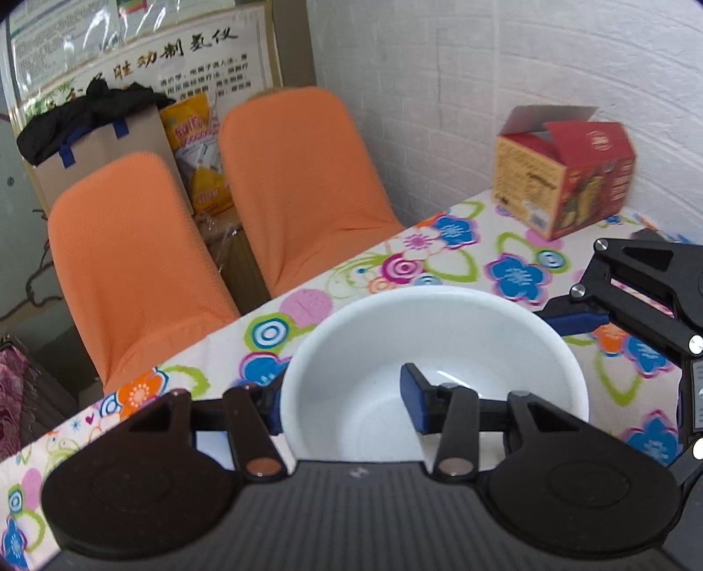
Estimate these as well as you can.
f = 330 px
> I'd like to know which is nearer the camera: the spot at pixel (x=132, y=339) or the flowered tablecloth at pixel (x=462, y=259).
Looks like the flowered tablecloth at pixel (x=462, y=259).
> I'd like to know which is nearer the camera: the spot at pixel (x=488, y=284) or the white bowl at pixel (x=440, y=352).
Looks like the white bowl at pixel (x=440, y=352).
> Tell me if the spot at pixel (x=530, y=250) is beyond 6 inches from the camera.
yes
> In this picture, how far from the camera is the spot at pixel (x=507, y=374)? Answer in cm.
Around 12.8 centimetres.
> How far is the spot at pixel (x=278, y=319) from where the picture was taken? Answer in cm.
I'd estimate 32.0 centimetres.
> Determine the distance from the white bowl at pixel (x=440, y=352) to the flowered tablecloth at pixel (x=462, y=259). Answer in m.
~0.239 metres
